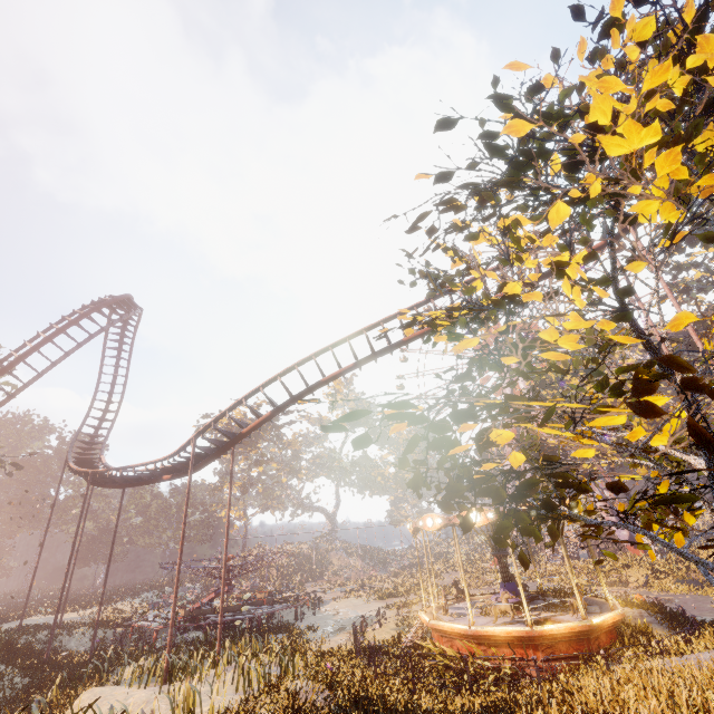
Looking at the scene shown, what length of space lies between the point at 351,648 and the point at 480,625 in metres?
6.51

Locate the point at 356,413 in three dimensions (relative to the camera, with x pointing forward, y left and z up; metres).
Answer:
(2.26, 0.00, -0.36)

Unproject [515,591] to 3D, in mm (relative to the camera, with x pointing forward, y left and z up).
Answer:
(15109, -6728, -9939)

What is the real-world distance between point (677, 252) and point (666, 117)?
40.1 meters

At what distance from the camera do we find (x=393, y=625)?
2008 centimetres

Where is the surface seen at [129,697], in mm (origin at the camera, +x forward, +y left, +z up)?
(11391, 7244, -10874)

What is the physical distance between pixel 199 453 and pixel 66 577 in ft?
34.6

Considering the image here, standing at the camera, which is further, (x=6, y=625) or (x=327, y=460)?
(x=327, y=460)

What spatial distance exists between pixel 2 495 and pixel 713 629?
10624cm

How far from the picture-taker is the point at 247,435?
17000 mm

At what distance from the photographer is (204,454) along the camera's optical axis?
61.2ft

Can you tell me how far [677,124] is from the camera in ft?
9.77

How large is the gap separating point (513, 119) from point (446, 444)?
101 inches

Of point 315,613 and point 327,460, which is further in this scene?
point 327,460

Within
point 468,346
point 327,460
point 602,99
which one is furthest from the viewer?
point 327,460

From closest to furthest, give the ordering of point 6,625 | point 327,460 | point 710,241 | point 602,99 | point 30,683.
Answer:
1. point 602,99
2. point 710,241
3. point 30,683
4. point 6,625
5. point 327,460

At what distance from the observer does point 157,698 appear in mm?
10281

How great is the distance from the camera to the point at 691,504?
412 centimetres

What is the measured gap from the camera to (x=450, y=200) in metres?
3.69

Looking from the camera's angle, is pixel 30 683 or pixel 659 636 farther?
pixel 30 683

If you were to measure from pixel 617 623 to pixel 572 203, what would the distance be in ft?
53.4

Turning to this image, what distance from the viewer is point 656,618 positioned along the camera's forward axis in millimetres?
14242

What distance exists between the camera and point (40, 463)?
65.4 m
